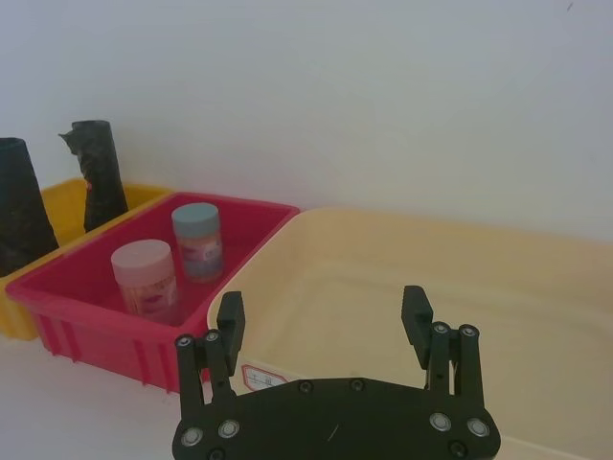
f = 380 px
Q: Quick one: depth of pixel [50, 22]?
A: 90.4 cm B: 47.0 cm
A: B
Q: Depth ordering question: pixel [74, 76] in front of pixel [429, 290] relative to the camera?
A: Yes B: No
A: B
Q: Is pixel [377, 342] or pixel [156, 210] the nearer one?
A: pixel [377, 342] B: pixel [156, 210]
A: A
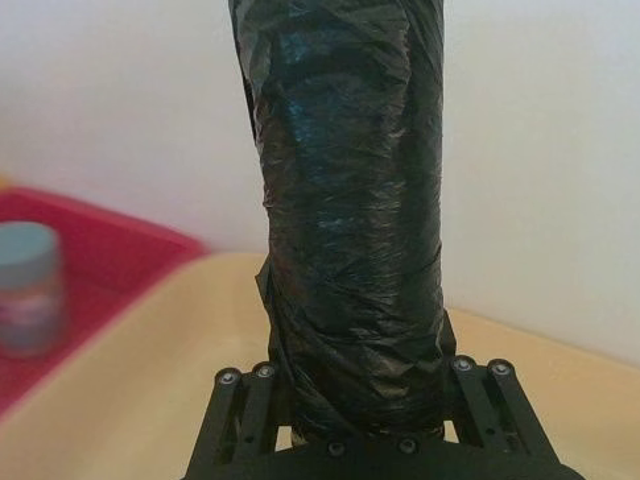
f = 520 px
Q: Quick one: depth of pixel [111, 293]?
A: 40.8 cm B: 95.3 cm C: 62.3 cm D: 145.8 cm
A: A
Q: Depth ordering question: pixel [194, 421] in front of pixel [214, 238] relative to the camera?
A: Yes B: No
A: A
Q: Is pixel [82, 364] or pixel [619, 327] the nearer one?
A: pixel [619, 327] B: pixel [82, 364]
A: B
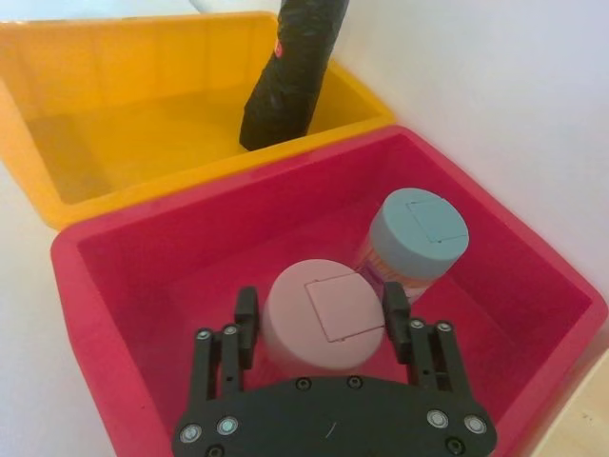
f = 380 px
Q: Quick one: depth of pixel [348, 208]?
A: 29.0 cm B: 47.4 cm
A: A
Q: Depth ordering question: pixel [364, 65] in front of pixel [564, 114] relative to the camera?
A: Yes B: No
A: B
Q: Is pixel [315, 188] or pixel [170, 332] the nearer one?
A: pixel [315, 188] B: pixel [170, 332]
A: B
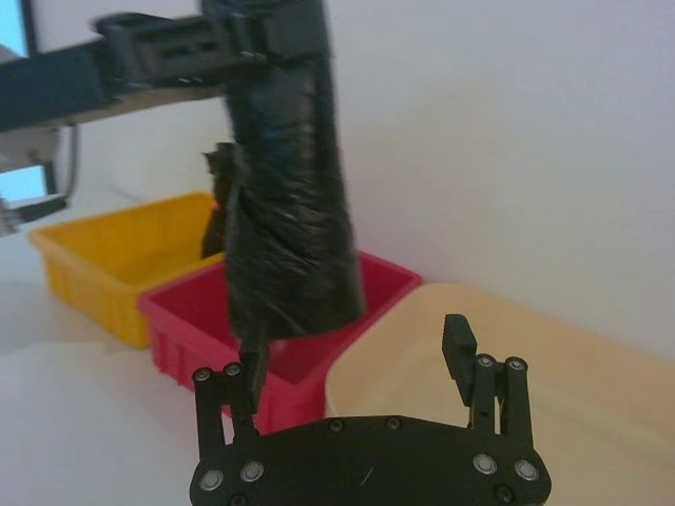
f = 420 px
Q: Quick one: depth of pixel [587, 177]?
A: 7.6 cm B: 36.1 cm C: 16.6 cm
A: B
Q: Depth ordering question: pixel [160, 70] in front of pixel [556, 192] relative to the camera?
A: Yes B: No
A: A
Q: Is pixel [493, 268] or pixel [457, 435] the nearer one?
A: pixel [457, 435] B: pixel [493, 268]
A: A
